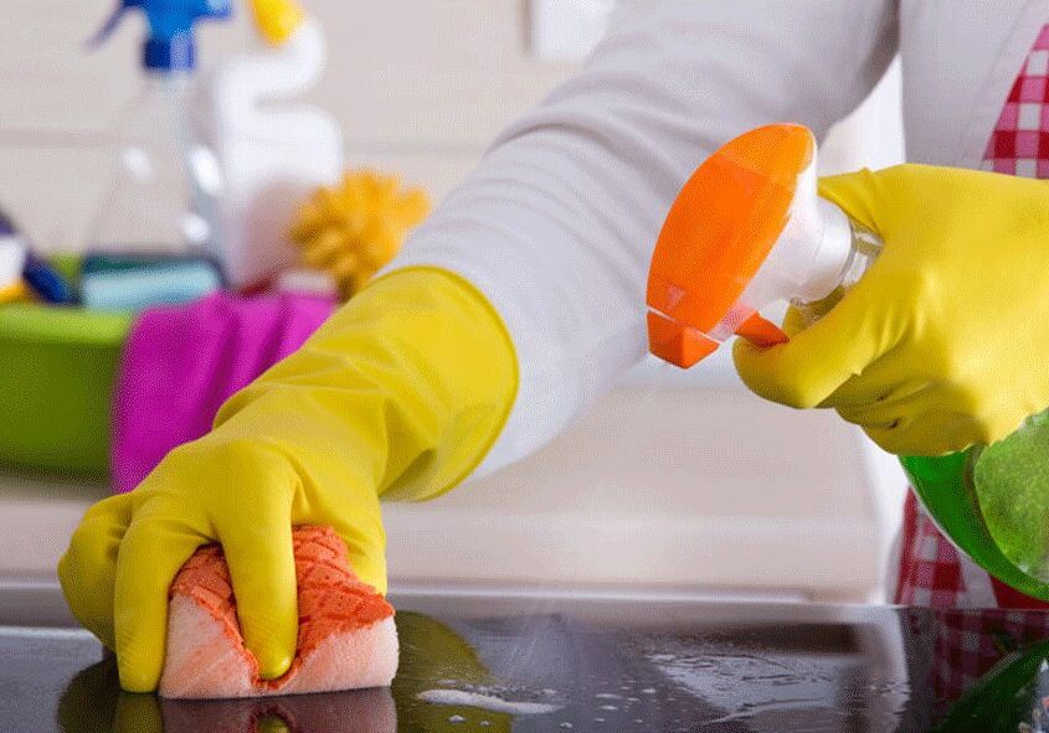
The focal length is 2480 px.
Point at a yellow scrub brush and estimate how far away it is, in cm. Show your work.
Location: (356, 226)
Opposite edges: (302, 261), (418, 189)
Span in the image = √((418 - 302)² + (261 - 189)²) = 137 px
Real span ≈ 10.2 cm
Depth = focal length × real span / span in the image = 2480 × 10.2 / 137 = 184.6 cm
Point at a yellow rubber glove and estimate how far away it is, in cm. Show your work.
Location: (301, 465)
Opposite edges: (92, 629), (494, 316)
Span in the image = √((494 - 92)² + (629 - 316)²) = 509 px
Real span ≈ 21.9 cm
Depth = focal length × real span / span in the image = 2480 × 21.9 / 509 = 106.7 cm
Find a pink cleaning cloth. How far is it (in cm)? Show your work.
Location: (196, 368)
Opposite edges: (112, 443), (291, 294)
Span in the image = √((291 - 112)² + (443 - 294)²) = 233 px
Real span ≈ 16.1 cm
Depth = focal length × real span / span in the image = 2480 × 16.1 / 233 = 171.4 cm
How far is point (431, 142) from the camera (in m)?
2.095
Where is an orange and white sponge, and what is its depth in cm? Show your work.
Location: (323, 638)
Opposite edges: (169, 638), (392, 618)
Span in the image = √((392 - 169)² + (638 - 618)²) = 224 px
Real span ≈ 9.1 cm
Depth = focal length × real span / span in the image = 2480 × 9.1 / 224 = 100.8 cm
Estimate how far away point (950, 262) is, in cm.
101.1
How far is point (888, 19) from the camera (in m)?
1.261
